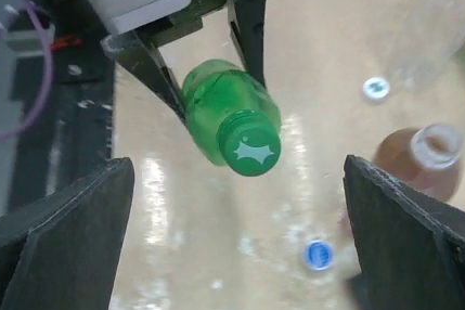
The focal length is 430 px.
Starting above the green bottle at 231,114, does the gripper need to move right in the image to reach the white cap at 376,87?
yes
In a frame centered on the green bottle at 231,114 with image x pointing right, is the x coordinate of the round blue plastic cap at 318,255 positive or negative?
positive
